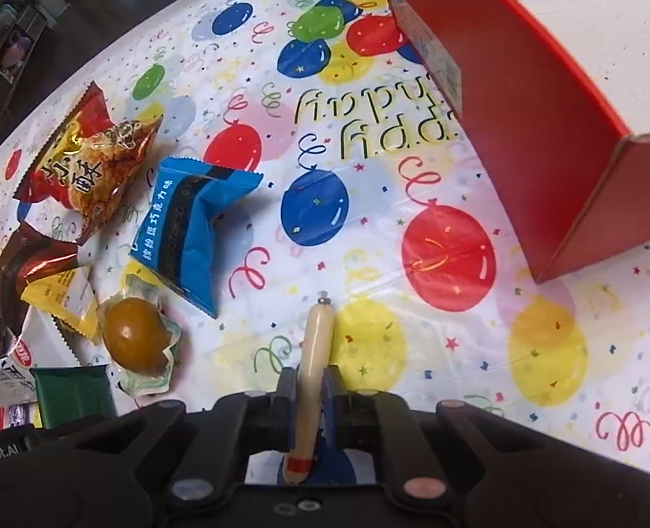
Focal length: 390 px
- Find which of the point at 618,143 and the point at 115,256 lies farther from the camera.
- The point at 115,256.
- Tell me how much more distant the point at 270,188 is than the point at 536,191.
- Approximately 9.2 cm.
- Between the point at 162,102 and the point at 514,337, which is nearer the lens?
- The point at 514,337.
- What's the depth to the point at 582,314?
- Approximately 15.2 cm.
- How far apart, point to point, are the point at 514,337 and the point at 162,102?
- Approximately 30.6 cm.
